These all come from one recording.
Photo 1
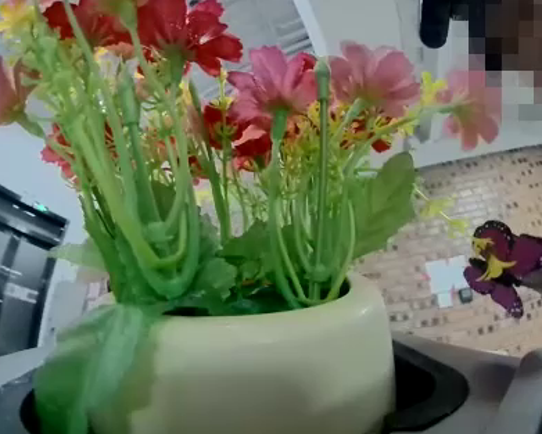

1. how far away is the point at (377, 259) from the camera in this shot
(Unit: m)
1.46 meters.
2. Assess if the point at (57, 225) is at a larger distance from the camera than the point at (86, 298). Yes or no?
Yes.
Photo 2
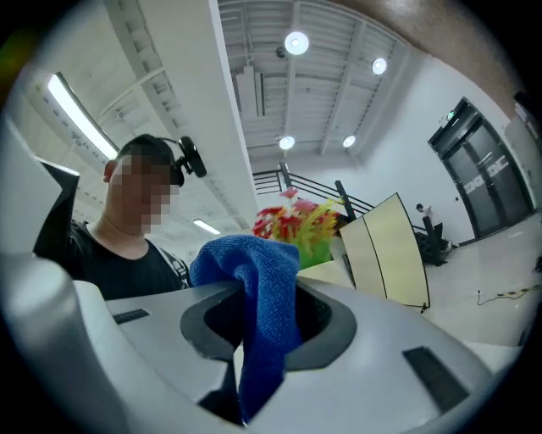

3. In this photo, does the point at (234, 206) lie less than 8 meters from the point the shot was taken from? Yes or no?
Yes.
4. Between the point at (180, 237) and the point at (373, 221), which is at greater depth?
The point at (180, 237).
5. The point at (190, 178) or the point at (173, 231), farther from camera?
The point at (173, 231).
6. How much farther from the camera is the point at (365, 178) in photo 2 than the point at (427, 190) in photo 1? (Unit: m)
3.45 meters.
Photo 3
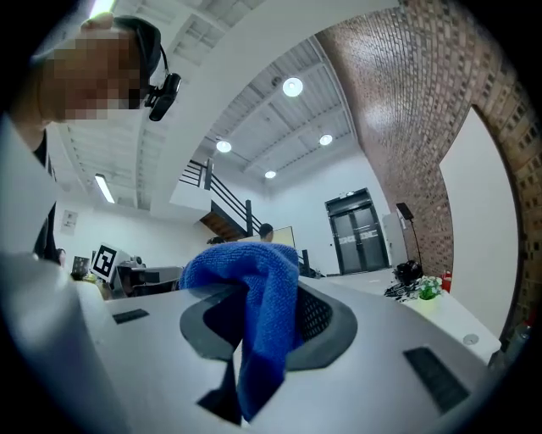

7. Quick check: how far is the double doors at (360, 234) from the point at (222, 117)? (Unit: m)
6.98 meters.
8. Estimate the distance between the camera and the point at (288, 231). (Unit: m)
2.79 meters.
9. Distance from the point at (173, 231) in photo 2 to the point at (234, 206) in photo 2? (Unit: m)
3.36 meters.
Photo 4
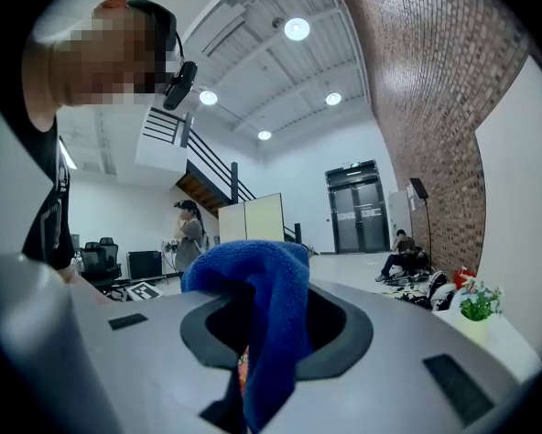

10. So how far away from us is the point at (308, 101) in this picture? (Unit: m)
4.35 meters.
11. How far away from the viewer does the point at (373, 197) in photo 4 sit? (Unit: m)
4.10 meters.
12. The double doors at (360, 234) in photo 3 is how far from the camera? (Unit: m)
4.49 meters.
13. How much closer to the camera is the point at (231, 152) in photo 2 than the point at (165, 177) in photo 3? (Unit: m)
0.33 meters.
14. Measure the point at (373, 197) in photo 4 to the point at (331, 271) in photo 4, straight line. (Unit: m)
3.03 meters.
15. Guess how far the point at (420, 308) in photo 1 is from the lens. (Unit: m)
1.20 meters.
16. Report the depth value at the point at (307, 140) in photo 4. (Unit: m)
5.37 meters.
